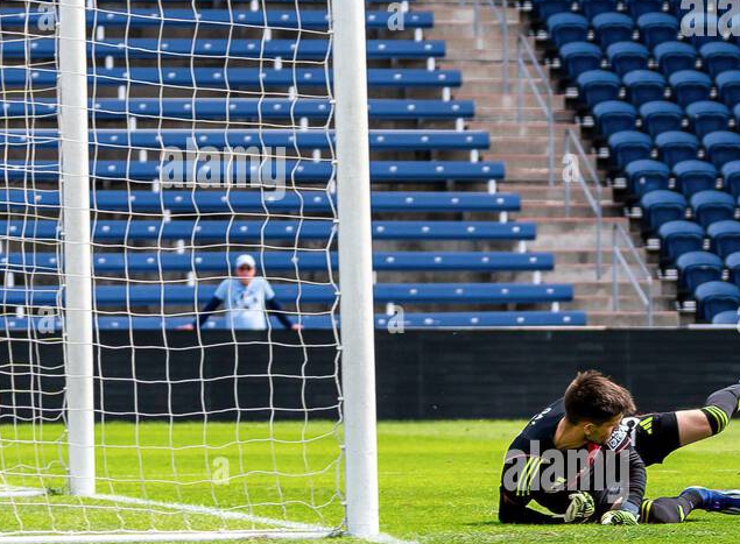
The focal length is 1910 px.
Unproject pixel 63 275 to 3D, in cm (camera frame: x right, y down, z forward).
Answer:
(-146, 2, 901)

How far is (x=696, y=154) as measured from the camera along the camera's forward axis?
2111 centimetres

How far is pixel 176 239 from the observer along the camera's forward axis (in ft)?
62.6

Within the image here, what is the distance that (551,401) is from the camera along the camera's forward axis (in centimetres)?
1729

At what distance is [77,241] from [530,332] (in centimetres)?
860

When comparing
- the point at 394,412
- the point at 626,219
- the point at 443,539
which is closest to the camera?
the point at 443,539

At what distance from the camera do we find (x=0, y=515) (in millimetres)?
8560

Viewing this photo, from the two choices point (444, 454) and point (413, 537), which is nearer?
point (413, 537)

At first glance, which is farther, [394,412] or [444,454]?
[394,412]

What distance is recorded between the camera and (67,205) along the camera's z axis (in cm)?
943

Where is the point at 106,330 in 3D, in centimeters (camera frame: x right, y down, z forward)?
(-228, 51, 1644)

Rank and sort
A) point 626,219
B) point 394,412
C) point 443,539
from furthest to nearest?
point 626,219 → point 394,412 → point 443,539

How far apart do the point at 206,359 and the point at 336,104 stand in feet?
30.9

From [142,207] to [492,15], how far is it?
18.3 feet

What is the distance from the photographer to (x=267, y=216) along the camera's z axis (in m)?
18.8

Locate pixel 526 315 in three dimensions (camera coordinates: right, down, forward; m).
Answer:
(1.55, 0.43, 19.24)

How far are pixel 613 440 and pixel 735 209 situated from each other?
12.9 m

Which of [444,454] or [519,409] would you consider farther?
[519,409]

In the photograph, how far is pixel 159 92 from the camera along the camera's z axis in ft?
66.8

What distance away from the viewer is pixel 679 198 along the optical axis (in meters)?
20.3

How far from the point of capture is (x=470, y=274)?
20006 mm

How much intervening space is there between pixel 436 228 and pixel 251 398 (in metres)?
3.54

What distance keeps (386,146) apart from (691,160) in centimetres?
333
